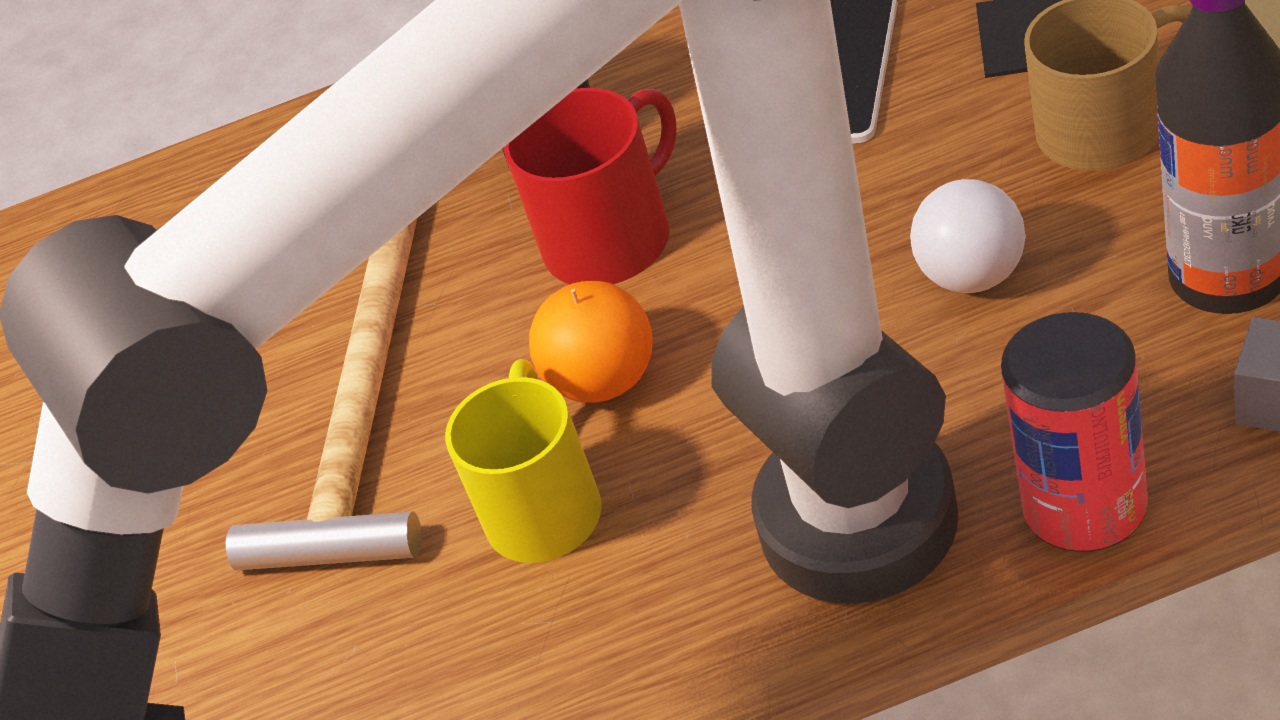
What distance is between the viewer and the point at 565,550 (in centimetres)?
121.2

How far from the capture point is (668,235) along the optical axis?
1.372 meters

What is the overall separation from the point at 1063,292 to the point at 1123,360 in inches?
8.27

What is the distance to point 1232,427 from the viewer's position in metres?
1.170

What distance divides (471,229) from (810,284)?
46.0 centimetres

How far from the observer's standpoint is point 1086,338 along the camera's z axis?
1073 millimetres

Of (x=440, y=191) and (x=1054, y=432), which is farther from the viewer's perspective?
(x=1054, y=432)

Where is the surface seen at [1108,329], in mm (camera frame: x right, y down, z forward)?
(234, -15, 1074)

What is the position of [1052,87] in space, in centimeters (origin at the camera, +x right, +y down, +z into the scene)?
(24.8, -16.4, 129.2)

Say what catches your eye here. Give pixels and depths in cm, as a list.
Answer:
- can [1076,430]: 106.0 cm
- mug [603,201]: 130.6 cm

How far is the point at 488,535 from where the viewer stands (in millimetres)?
1219

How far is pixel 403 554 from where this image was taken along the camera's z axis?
1.224 meters

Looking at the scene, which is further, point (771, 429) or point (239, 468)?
point (239, 468)

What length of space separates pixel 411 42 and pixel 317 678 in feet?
1.486

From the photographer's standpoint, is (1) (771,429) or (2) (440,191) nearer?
(2) (440,191)

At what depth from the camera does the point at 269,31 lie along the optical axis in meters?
2.724

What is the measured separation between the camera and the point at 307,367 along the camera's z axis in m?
1.365

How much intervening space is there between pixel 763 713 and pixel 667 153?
419 millimetres
